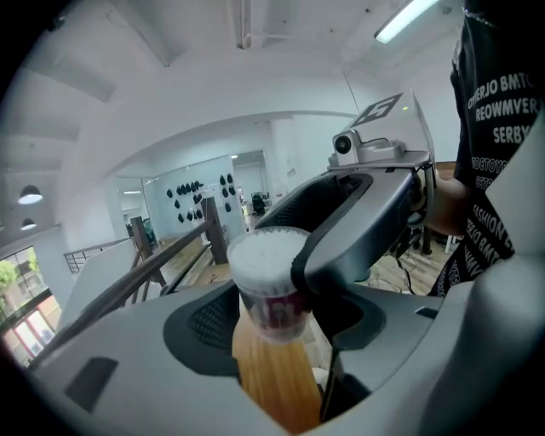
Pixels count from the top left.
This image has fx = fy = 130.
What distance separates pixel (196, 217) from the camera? 3.25 meters
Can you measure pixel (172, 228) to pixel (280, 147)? 3.64 meters
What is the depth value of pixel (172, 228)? 3.20 meters
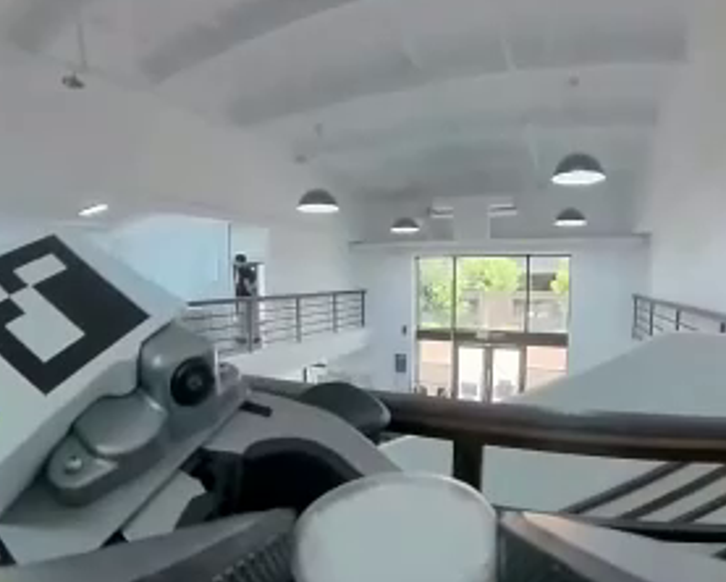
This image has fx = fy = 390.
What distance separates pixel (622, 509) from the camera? 1.69 meters
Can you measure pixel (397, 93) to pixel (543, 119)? 1.86 meters
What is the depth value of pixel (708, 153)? 2.75 meters
